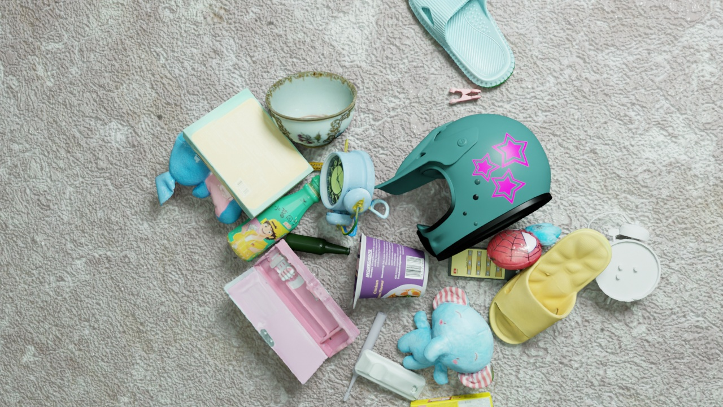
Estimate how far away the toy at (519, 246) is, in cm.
90.0
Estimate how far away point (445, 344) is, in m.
0.874
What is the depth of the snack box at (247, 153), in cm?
93.1
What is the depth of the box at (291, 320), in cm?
94.8
